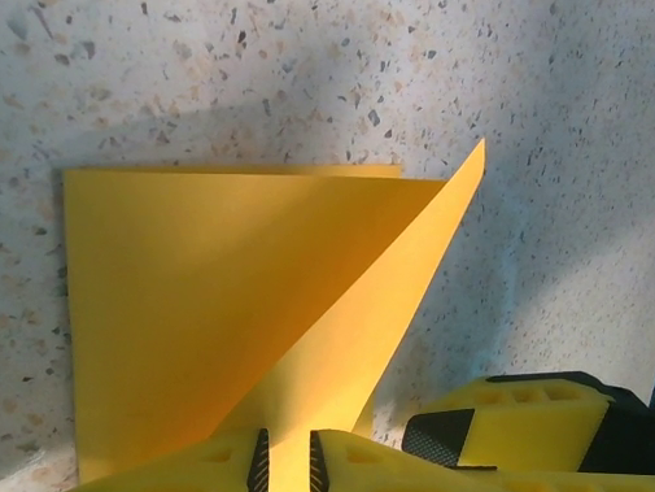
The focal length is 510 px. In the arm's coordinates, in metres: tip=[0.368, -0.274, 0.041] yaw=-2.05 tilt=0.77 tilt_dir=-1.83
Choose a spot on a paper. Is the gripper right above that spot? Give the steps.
Paper: pixel (240, 299)
Going straight down, the gripper lands at: (278, 444)
Gap right in the picture ≈ 0.008 m (measured parallel to the ground, though from here the point appears left of the landing spot)
Gap up in the picture ≈ 0.021 m
Picture right, in the arm's axes = (cos(yaw), sin(yaw)) = (cos(-2.05), sin(-2.05)) = (-0.461, -0.887)
Picture up, in the arm's axes = (-sin(yaw), cos(yaw)) = (0.887, -0.461)
Move = gap right × picture right + gap up × picture up = 0.008 × (-0.461, -0.887) + 0.021 × (0.887, -0.461) = (0.015, -0.017) m
Goal = tip + move = (0.368, -0.274) + (0.015, -0.017) = (0.383, -0.291) m
Length of the move = √(0.015² + (-0.017)²) = 0.023 m
Lined up (within 0.02 m)? 0.023 ≥ 0.02, so no
